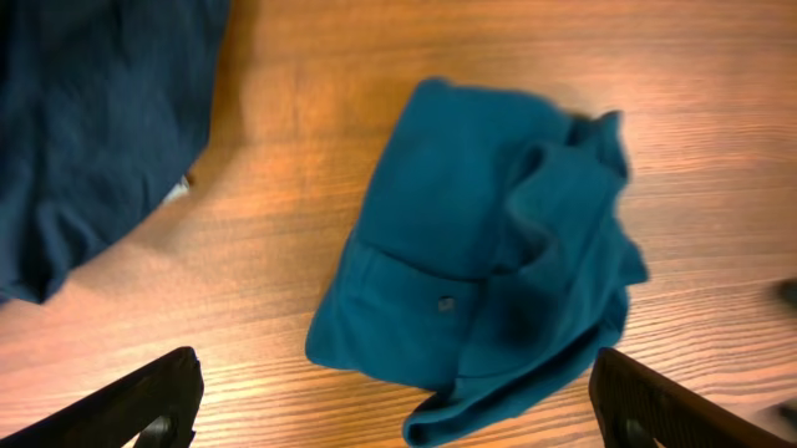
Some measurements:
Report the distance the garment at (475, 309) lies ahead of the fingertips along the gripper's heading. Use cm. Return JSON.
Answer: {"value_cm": 16.1}
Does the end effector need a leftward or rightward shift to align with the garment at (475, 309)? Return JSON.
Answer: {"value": "right"}
